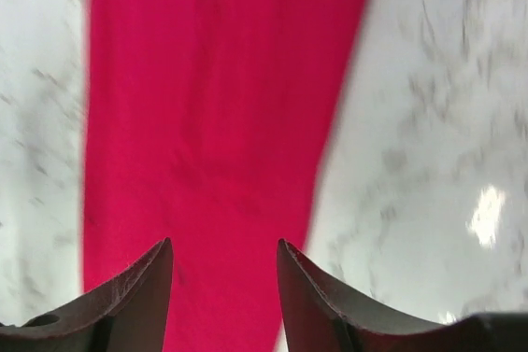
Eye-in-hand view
Input: How far do I need to slide sideways to line up with the crimson cloth seen at (216, 72)? Report lengths in millimetres.
Output: 5 millimetres to the left
Input: Would the crimson cloth seen at (216, 72) remain out ahead of the end effector after it moves 200 millimetres forward? True or false?
Output: False
